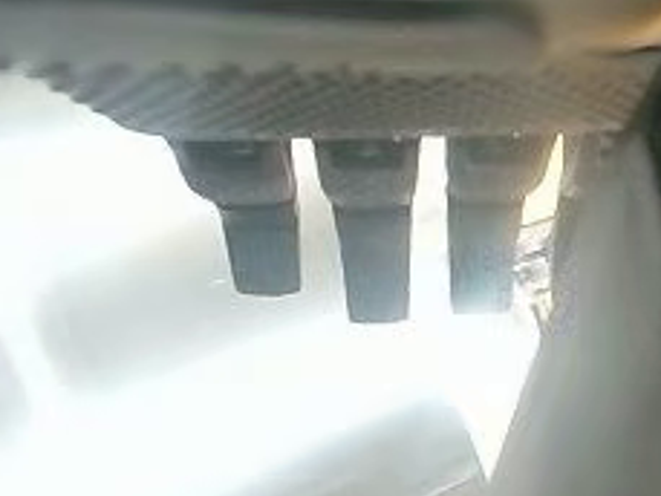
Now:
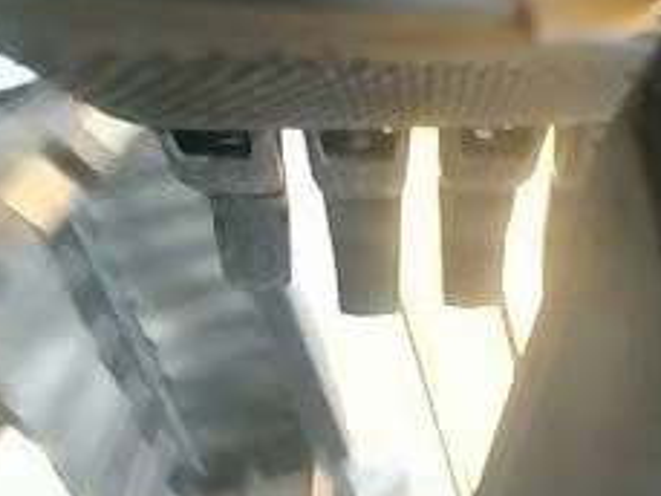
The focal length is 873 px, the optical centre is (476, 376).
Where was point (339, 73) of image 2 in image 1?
on the gripper
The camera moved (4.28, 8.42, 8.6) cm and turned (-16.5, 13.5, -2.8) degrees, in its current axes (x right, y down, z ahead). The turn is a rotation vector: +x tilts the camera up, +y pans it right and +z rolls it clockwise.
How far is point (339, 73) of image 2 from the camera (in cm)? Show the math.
Same point in image 1: it moves with the camera, so can't triangulate
Depth by eye ≈ 6.9 cm
